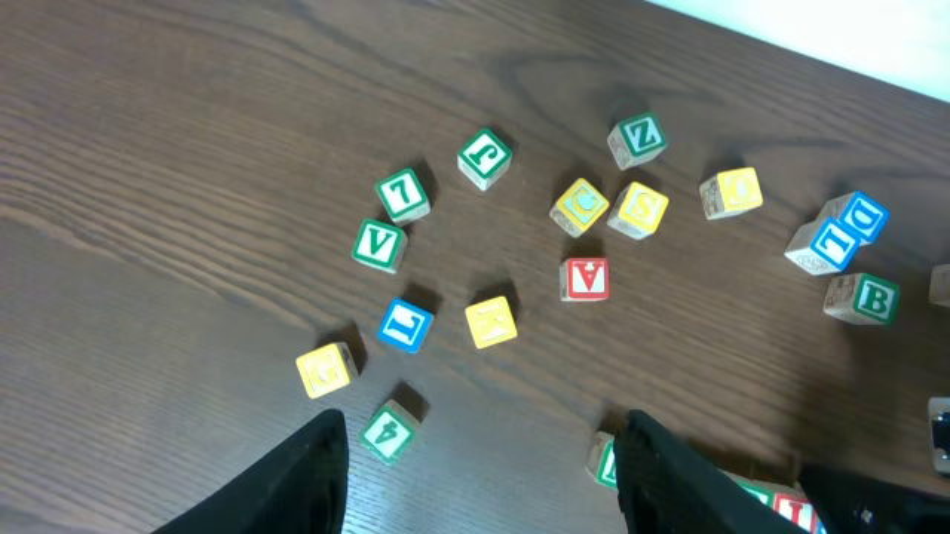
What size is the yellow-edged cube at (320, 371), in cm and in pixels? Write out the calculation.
Physical size: about 3.5 cm
Edge pixels: (303, 378), (352, 359)
Apparent size = sqrt((352 - 303)^2 + (378 - 359)^2) = 53 px
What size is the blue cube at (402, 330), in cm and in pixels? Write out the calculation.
Physical size: about 3.0 cm
Edge pixels: (396, 346), (414, 306)
Apparent size = sqrt((414 - 396)^2 + (346 - 306)^2) = 44 px
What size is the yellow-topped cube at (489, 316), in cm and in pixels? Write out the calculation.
Physical size: about 3.1 cm
Edge pixels: (484, 301), (498, 343)
Apparent size = sqrt((498 - 484)^2 + (343 - 301)^2) = 44 px
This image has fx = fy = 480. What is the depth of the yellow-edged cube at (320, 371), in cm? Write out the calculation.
Depth = focal length * physical size / apparent size = 480 * 3.5 / 53 = 31.7 cm
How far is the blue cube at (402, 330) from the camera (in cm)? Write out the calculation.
Depth = focal length * physical size / apparent size = 480 * 3.0 / 44 = 32.7 cm
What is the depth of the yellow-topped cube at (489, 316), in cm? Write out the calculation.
Depth = focal length * physical size / apparent size = 480 * 3.1 / 44 = 33.8 cm
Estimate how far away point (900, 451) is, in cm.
36.3
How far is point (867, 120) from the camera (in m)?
0.397
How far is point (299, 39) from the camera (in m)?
0.398
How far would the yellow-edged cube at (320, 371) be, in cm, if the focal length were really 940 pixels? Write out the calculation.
Depth = focal length * physical size / apparent size = 940 * 3.5 / 53 = 62.1 cm
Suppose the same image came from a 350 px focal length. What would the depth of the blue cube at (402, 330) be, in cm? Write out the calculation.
Depth = focal length * physical size / apparent size = 350 * 3.0 / 44 = 23.9 cm
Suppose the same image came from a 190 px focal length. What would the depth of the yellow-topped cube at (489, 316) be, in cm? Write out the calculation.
Depth = focal length * physical size / apparent size = 190 * 3.1 / 44 = 13.4 cm
